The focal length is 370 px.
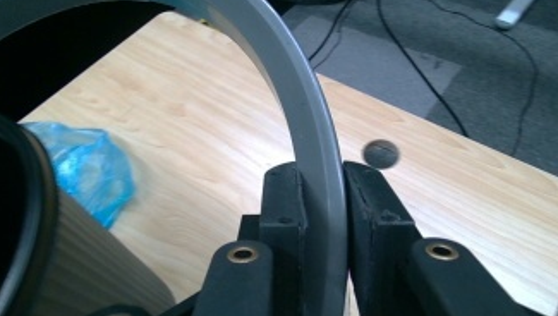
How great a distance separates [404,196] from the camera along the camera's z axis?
0.467m

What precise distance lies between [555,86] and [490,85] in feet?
0.727

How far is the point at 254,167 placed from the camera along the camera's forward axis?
52.7 centimetres

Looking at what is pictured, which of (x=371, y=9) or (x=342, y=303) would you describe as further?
(x=371, y=9)

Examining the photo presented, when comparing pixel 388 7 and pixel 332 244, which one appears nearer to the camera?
pixel 332 244

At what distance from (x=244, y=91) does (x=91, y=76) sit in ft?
0.984

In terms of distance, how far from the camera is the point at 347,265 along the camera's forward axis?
0.289ft

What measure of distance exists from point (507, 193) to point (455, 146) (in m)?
0.087

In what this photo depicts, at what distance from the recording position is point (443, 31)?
5.162ft

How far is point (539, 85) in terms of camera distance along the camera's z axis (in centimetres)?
134.3

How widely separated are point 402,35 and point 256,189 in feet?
4.434

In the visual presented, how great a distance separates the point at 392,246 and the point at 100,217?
1.664ft

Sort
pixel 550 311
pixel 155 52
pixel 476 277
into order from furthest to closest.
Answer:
pixel 155 52 > pixel 550 311 > pixel 476 277

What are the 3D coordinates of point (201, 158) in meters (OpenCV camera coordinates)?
(-0.112, 0.002, 0.549)

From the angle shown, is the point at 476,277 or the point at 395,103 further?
the point at 395,103

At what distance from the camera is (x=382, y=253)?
0.075 metres

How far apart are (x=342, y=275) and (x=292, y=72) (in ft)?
0.191

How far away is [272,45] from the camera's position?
0.385ft

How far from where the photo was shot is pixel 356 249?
0.086 metres

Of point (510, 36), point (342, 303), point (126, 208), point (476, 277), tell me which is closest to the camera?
point (476, 277)

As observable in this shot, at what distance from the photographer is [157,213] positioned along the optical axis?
0.507 m

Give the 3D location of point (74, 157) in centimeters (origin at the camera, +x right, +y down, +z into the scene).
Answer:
(-28.9, -0.1, 53.4)

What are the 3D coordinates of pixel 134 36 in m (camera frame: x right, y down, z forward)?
(-0.282, -0.237, 0.744)
